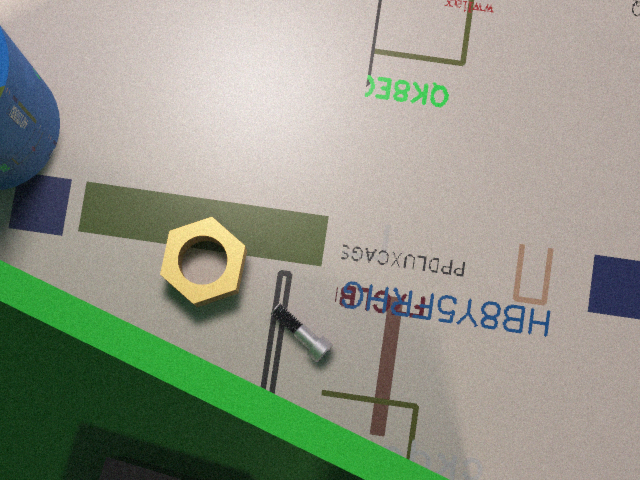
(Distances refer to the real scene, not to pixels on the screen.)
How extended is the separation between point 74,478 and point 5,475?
0.113 feet

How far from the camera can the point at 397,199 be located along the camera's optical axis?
29.27 inches

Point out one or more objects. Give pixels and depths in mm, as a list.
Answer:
- bolt (303, 333): 724 mm

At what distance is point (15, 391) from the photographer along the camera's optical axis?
0.728m

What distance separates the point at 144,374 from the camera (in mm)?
729

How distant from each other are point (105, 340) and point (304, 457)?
0.759 feet

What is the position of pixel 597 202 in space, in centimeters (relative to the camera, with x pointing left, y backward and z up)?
(-14.2, -74.3, 1.9)

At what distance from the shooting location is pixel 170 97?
29.58 inches

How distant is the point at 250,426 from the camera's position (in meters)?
0.725

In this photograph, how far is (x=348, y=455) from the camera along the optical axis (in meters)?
0.508

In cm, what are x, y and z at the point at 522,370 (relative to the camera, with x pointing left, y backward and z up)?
(-10.2, -73.1, -6.6)

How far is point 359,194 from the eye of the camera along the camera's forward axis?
2.441 feet

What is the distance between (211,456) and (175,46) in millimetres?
213

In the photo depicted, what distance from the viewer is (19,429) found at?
0.725 m

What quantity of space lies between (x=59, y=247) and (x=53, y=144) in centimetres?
5.3
